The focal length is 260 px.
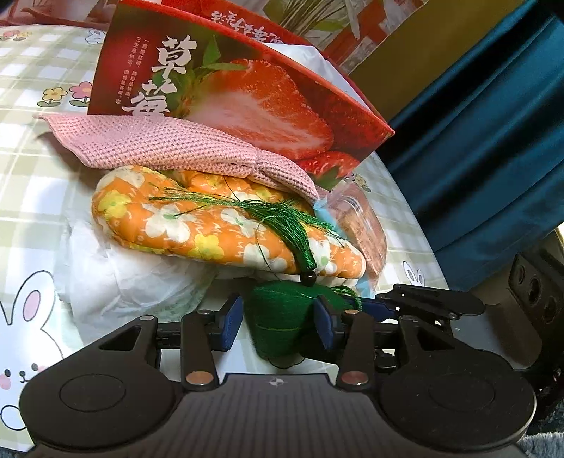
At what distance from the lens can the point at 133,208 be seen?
0.365ft

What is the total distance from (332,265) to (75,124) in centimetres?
21.9

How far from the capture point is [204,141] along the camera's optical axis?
19.0cm

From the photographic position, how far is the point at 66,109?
0.546ft

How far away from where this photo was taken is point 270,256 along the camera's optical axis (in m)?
0.146

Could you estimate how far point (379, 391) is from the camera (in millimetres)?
53

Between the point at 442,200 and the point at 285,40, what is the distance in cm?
48.2

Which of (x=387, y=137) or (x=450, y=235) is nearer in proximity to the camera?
(x=387, y=137)

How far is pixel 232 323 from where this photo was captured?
11.0 centimetres

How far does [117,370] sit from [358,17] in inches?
27.09

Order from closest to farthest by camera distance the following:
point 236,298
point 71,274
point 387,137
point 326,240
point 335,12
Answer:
point 71,274
point 236,298
point 326,240
point 387,137
point 335,12

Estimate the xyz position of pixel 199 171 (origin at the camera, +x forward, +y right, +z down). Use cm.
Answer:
(19.9, -6.0, -5.1)

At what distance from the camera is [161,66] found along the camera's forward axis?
149mm

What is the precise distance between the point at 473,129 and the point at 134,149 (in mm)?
682

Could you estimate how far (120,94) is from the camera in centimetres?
15.7

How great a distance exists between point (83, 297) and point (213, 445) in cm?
9.2

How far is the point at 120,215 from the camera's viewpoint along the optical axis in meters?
0.107

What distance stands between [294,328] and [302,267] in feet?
0.118

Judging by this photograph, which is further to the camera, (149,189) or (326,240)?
(326,240)

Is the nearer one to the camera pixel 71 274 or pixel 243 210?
pixel 71 274

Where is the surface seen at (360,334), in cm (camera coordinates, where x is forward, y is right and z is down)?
(8.3, 2.8, 3.3)

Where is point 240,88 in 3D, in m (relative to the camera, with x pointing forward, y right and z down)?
(0.184, -0.028, -0.116)

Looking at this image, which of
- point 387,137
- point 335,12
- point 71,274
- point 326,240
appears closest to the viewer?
point 71,274
